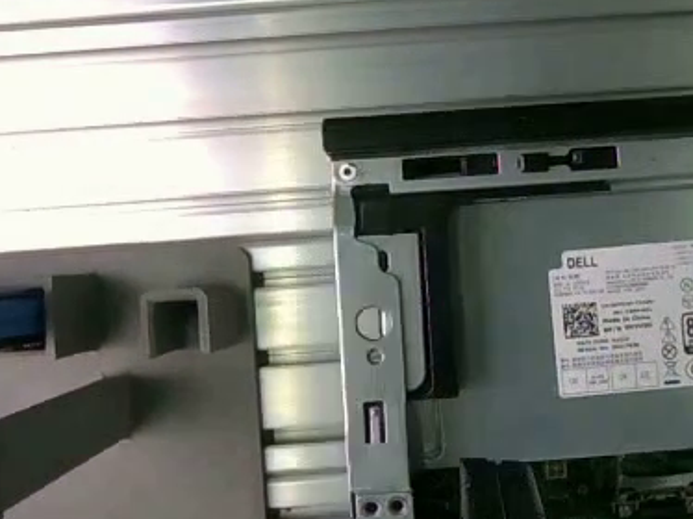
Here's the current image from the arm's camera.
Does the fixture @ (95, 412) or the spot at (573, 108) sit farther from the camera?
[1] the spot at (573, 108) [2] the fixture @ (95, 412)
2

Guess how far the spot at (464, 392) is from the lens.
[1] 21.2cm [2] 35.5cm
1

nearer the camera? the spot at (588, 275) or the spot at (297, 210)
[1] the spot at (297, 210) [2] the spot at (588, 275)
2

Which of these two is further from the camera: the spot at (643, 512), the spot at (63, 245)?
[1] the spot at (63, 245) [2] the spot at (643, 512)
1

